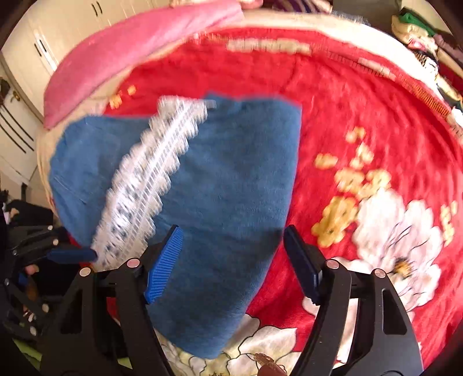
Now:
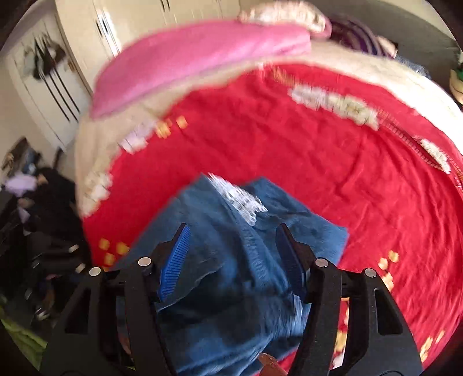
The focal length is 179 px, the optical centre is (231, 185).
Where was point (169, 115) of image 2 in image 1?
[119, 89]
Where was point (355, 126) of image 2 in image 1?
[288, 55]
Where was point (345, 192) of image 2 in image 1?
[289, 91]
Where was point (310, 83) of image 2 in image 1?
[242, 37]
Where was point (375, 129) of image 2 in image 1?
[309, 55]
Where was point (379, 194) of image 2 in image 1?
[323, 89]
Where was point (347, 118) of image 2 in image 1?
[280, 52]
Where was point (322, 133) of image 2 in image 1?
[257, 61]
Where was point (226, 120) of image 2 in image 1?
[170, 74]
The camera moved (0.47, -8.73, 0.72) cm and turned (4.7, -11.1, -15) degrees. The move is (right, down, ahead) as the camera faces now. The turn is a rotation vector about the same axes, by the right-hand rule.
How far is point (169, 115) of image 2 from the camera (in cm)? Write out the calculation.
In image 1: (119, 89)
Lens distortion: too large to triangulate
Estimated depth ≈ 35.0 cm
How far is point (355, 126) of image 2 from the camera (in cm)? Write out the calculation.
In image 1: (288, 55)
Lens distortion: too large to triangulate
Estimated depth ≈ 24.2 cm
